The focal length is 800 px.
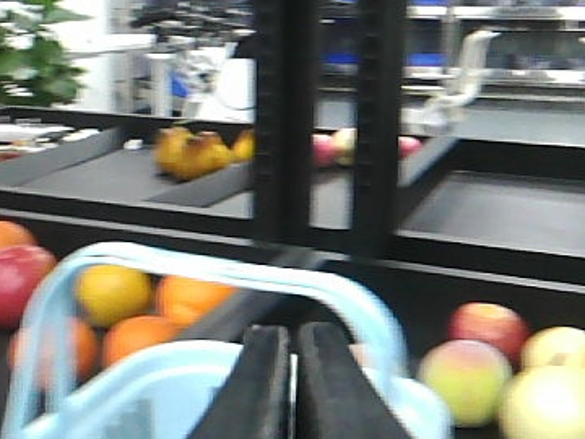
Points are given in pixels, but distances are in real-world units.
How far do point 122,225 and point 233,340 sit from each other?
391 millimetres

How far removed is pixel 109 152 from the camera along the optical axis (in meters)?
1.85

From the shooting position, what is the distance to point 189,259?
36.3 centimetres

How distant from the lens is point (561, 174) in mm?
1584

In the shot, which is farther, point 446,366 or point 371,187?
point 371,187

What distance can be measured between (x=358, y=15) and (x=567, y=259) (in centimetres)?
36.9

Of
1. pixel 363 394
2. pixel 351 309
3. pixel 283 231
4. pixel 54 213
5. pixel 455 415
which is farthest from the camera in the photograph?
pixel 54 213

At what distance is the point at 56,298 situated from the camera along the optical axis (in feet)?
1.28

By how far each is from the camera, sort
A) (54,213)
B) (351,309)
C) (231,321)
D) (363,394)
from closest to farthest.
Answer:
(363,394)
(351,309)
(231,321)
(54,213)

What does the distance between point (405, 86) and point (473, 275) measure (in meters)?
0.24

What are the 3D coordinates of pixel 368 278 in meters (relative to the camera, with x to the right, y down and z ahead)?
(0.086, 0.068, 0.919)

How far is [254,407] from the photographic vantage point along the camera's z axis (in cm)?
9.1

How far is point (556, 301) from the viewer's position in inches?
33.26

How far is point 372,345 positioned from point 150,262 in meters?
0.11

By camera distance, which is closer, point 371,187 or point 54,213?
point 371,187

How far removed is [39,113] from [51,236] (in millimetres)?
1025

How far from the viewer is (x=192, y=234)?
3.372 ft

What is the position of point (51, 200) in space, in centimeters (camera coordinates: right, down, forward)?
(-36.1, -2.8, 120.1)

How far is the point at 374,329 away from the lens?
340mm

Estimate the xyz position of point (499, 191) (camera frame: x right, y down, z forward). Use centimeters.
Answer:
(38.2, -5.3, 148.6)

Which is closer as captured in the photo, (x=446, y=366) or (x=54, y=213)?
(x=446, y=366)

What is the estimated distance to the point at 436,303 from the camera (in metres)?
0.90

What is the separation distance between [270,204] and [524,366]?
1.186ft
